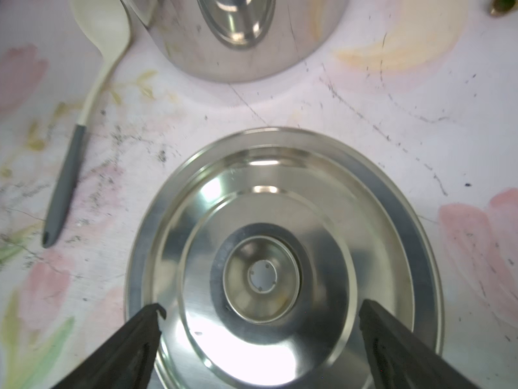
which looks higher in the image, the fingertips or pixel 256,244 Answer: pixel 256,244
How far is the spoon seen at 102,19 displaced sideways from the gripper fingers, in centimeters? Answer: left by 21.2 centimeters
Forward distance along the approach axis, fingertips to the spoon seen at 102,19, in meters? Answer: 0.291 meters
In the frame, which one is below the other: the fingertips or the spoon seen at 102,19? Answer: the fingertips
